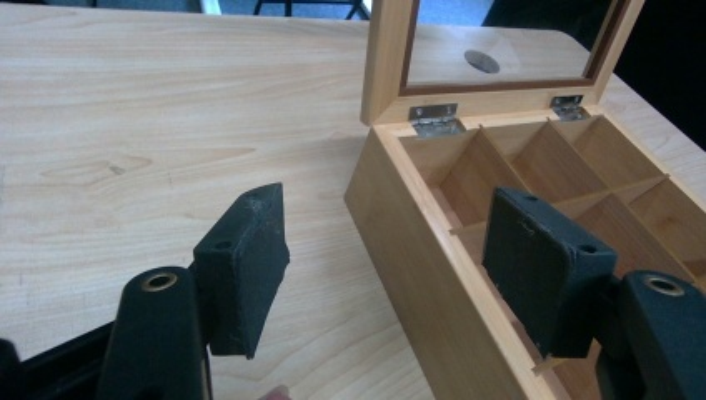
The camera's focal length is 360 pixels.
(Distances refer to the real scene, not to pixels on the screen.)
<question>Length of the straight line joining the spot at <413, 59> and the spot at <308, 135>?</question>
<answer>Close to 11.7 cm.</answer>
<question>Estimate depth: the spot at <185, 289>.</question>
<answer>It's 6.4 cm away.</answer>
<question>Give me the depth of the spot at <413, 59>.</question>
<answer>Looks like 21.8 cm.</answer>
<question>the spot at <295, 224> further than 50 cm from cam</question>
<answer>No.</answer>
